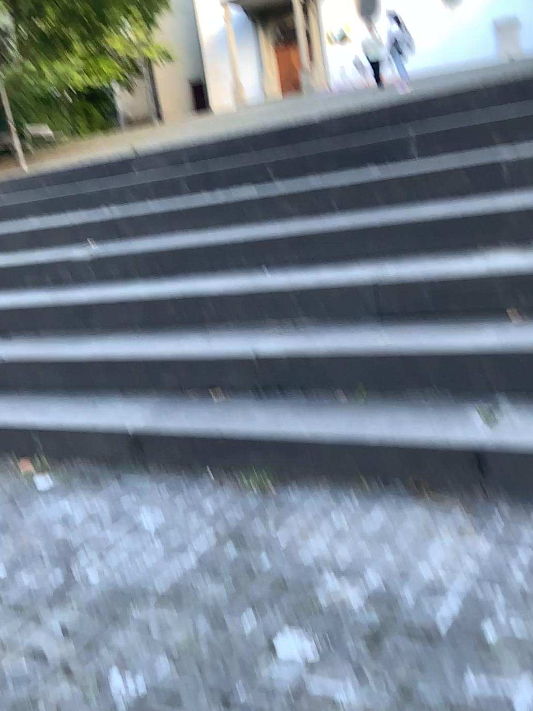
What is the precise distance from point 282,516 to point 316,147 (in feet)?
8.13

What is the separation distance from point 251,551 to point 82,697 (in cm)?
61

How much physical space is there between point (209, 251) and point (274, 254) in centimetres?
40

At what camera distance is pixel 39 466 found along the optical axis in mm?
3005

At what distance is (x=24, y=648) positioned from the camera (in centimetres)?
184

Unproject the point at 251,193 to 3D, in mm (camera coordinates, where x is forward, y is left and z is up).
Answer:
(4057, 75, 810)

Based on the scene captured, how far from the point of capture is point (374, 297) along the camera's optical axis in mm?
2932

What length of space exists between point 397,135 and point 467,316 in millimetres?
1628

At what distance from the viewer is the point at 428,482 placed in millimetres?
2262

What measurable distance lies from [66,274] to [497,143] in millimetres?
2173

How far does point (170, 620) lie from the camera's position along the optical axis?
1.86 m

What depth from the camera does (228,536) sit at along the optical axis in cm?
223

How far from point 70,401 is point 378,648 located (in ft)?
6.16

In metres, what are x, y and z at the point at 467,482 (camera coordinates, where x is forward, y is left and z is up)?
(2.21, -0.53, -0.33)

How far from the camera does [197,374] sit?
2999 mm

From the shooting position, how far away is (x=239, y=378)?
2878 millimetres

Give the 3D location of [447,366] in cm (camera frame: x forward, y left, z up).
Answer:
(250, -54, -3)

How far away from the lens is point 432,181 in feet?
11.5
